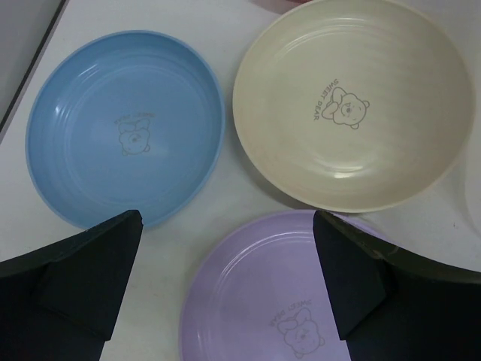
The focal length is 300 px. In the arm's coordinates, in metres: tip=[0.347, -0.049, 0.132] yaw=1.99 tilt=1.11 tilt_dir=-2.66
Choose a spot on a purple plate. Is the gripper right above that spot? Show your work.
Purple plate: at (262, 293)
Where the gripper would land: (252, 231)
Error right in the picture: about 0.008 m
Error up in the picture: about -0.054 m
Picture right, in the arm's axes = (cos(yaw), sin(yaw)) = (cos(1.99), sin(1.99)) = (-0.407, 0.913)
Picture up, in the arm's axes = (-sin(yaw), cos(yaw)) = (-0.913, -0.407)
Move = error right * picture right + error up * picture up = 0.008 * (-0.407, 0.913) + (-0.054) * (-0.913, -0.407) = (0.046, 0.029) m
New position = tip + move = (0.347, -0.049) + (0.046, 0.029) = (0.393, -0.020) m
Length of the move = sqrt(0.046^2 + 0.029^2) = 0.054 m
Lined up (within 0.02 m)? 0.054 >= 0.02, so no
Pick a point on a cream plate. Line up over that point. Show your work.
Cream plate: at (353, 105)
Where the gripper would land: (252, 231)
Error right in the picture: about 0.096 m
Error up in the picture: about 0.114 m
Picture right, in the arm's axes = (cos(yaw), sin(yaw)) = (cos(1.99), sin(1.99)) = (-0.407, 0.913)
Picture up, in the arm's axes = (-sin(yaw), cos(yaw)) = (-0.913, -0.407)
Move = error right * picture right + error up * picture up = 0.096 * (-0.407, 0.913) + 0.114 * (-0.913, -0.407) = (-0.143, 0.041) m
New position = tip + move = (0.347, -0.049) + (-0.143, 0.041) = (0.204, -0.008) m
Length of the move = sqrt((-0.143)^2 + 0.041^2) = 0.149 m
Lined up before the move (within 0.02 m)? 0.149 >= 0.02, so no
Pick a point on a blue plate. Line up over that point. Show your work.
Blue plate: at (124, 124)
Where the gripper would land: (252, 231)
Error right in the picture: about -0.132 m
Error up in the picture: about 0.110 m
Picture right, in the arm's axes = (cos(yaw), sin(yaw)) = (cos(1.99), sin(1.99)) = (-0.407, 0.913)
Picture up, in the arm's axes = (-sin(yaw), cos(yaw)) = (-0.913, -0.407)
Move = error right * picture right + error up * picture up = -0.132 * (-0.407, 0.913) + 0.110 * (-0.913, -0.407) = (-0.047, -0.165) m
New position = tip + move = (0.347, -0.049) + (-0.047, -0.165) = (0.300, -0.214) m
Length of the move = sqrt((-0.047)^2 + (-0.165)^2) = 0.172 m
Lined up before the move (within 0.02 m)? 0.172 >= 0.02, so no
